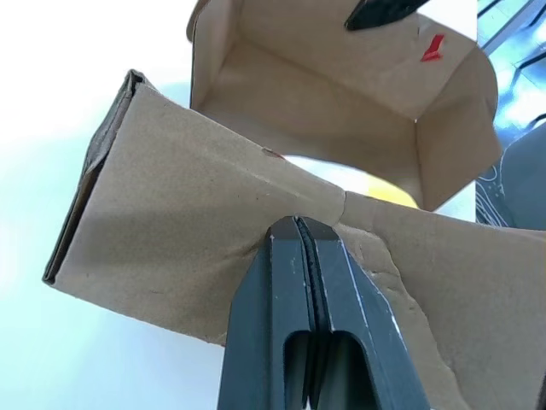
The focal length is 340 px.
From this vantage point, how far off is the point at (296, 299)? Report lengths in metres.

Approx. 0.063 metres.

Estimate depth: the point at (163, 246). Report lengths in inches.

Approx. 3.7 inches.

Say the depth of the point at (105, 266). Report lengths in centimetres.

Approx. 9.1 centimetres.

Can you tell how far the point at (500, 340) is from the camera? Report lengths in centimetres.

Approx. 10.0 centimetres.

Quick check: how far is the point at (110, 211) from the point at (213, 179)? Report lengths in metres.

Approx. 0.029 metres.

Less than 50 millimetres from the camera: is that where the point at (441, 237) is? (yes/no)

No.

